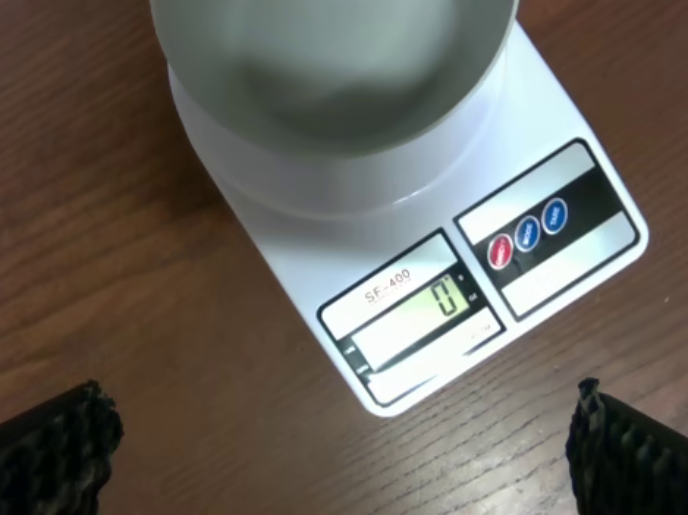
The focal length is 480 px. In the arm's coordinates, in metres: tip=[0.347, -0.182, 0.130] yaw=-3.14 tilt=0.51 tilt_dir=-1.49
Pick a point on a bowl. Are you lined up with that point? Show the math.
Bowl: at (336, 75)
Going straight down, the gripper lands at: (354, 342)
Error right in the picture ≈ -0.008 m
Error up in the picture ≈ 0.111 m
Picture right, in the arm's axes = (cos(yaw), sin(yaw)) = (cos(-3.14), sin(-3.14)) = (-1.000, -0.002)
Picture up, in the arm's axes = (-sin(yaw), cos(yaw)) = (0.002, -1.000)
Move = error right × picture right + error up × picture up = -0.008 × (-1.000, -0.002) + 0.111 × (0.002, -1.000) = (0.008, -0.111) m
Goal = tip + move = (0.347, -0.182) + (0.008, -0.111) = (0.355, -0.293) m
Distance to move = √(0.008² + (-0.111)²) = 0.111 m
Lined up (within 0.02 m)? 0.111 ≥ 0.02, so no
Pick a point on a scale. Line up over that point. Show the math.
Scale: at (542, 172)
Going straight down, the gripper lands at: (354, 342)
Error right in the picture ≈ 0.081 m
Error up in the picture ≈ 0.076 m
Picture right, in the arm's axes = (cos(yaw), sin(yaw)) = (cos(-3.14), sin(-3.14)) = (-1.000, -0.002)
Picture up, in the arm's axes = (-sin(yaw), cos(yaw)) = (0.002, -1.000)
Move = error right × picture right + error up × picture up = 0.081 × (-1.000, -0.002) + 0.076 × (0.002, -1.000) = (-0.081, -0.076) m
Goal = tip + move = (0.347, -0.182) + (-0.081, -0.076) = (0.266, -0.258) m
Distance to move = √((-0.081)² + (-0.076)²) = 0.111 m
Lined up already (within 0.02 m)? 0.111 ≥ 0.02, so no
